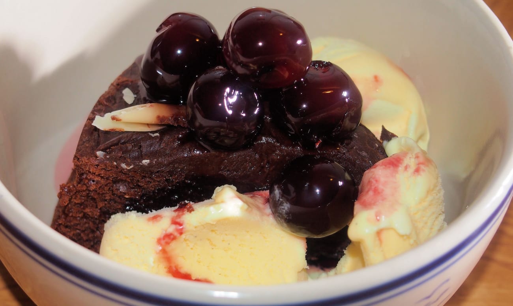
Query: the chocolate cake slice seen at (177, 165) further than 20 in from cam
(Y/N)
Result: N
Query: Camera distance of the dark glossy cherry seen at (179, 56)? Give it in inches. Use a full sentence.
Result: The picture puts the dark glossy cherry seen at (179, 56) at a depth of 6.8 in.
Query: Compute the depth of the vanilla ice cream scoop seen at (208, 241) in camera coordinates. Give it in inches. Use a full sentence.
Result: The picture puts the vanilla ice cream scoop seen at (208, 241) at a depth of 6.6 in.
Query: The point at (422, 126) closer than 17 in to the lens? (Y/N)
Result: Y
